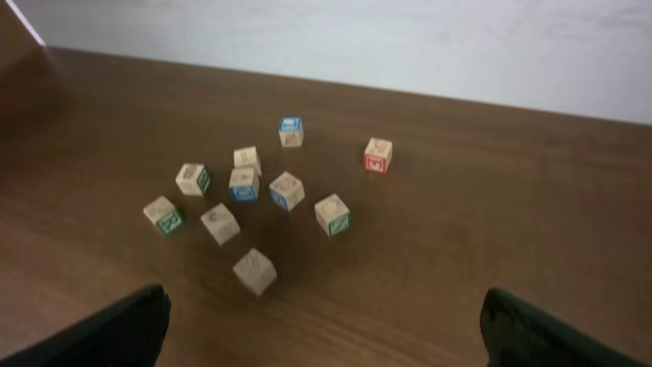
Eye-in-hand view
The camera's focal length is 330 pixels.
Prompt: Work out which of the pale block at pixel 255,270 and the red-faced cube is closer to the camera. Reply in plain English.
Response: The pale block, it seems.

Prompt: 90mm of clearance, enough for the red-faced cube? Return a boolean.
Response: true

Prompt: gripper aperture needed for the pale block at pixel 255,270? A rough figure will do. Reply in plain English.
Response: The pale block at pixel 255,270: about 40mm.

